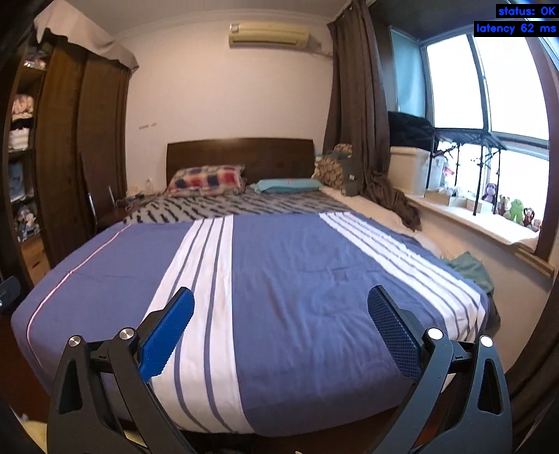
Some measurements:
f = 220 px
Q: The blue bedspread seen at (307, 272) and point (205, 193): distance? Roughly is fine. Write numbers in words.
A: one hundred thirty centimetres
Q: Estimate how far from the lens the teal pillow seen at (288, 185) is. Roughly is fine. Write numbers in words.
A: one hundred seventy-three centimetres
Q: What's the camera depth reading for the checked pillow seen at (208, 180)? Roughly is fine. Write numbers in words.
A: one hundred sixty-five centimetres
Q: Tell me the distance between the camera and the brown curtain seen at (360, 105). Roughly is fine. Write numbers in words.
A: one hundred thirty-nine centimetres
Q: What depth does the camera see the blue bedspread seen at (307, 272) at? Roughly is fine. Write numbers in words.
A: fifty-seven centimetres
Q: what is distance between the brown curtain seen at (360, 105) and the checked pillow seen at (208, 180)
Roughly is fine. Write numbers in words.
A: one hundred thirty-six centimetres
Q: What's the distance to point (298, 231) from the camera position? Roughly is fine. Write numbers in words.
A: eighty-nine centimetres
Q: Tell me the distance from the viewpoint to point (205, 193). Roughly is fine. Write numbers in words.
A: one hundred sixty-two centimetres
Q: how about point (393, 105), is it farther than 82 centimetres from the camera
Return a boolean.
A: true
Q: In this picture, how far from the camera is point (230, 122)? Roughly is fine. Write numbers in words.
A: one hundred ninety centimetres
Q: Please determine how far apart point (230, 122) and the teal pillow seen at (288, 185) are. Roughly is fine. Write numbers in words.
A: ninety-one centimetres
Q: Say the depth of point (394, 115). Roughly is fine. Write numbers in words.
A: one hundred twenty-six centimetres
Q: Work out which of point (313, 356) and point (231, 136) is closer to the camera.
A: point (313, 356)
